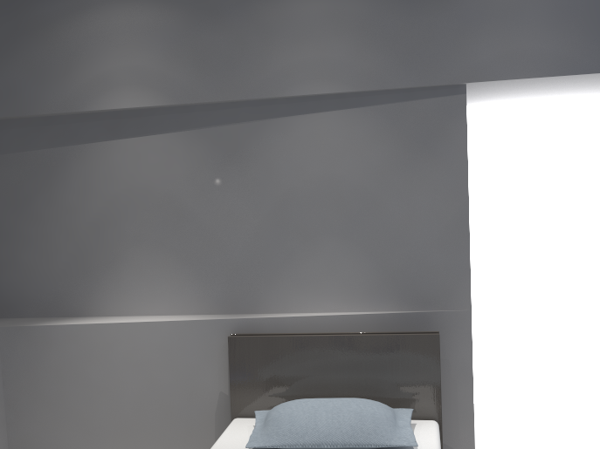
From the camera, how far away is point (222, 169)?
4.01 m

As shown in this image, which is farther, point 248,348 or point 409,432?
point 248,348

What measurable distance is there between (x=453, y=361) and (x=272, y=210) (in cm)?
118

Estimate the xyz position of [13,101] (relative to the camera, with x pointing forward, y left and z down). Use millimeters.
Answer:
(4053, 1513, -651)

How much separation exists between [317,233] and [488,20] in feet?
4.25

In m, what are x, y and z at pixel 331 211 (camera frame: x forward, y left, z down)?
(3.94, -0.16, -0.06)

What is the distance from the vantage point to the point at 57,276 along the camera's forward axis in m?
4.18

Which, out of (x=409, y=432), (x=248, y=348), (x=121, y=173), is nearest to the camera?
(x=409, y=432)

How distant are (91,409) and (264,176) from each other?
4.97 ft

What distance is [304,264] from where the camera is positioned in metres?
3.97

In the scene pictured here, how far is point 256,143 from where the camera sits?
13.1 ft

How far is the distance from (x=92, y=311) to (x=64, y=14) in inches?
61.9

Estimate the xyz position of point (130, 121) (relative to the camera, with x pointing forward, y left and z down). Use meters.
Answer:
(4.07, 0.89, -0.54)

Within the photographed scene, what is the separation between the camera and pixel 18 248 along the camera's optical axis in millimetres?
4207

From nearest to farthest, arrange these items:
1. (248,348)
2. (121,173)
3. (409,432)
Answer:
(409,432) < (248,348) < (121,173)

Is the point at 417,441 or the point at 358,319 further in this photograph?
the point at 358,319

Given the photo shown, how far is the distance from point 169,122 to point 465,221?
5.21 feet

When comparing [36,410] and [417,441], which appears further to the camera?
[36,410]

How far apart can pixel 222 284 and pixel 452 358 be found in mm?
1232

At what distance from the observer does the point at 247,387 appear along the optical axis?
3.81 m

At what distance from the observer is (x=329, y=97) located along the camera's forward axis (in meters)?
3.92

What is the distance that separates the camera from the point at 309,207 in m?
3.96

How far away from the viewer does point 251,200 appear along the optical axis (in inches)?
157
